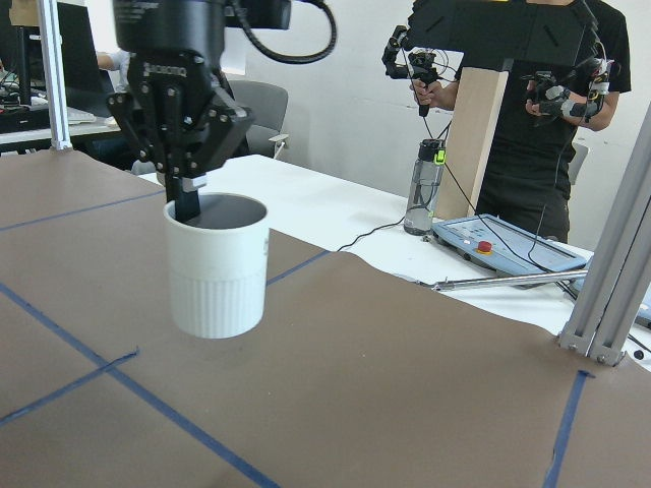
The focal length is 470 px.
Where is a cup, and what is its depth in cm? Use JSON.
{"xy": [218, 251], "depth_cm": 34.5}
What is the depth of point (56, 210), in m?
0.825
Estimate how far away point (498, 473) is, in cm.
40.7
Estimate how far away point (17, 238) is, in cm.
71.7
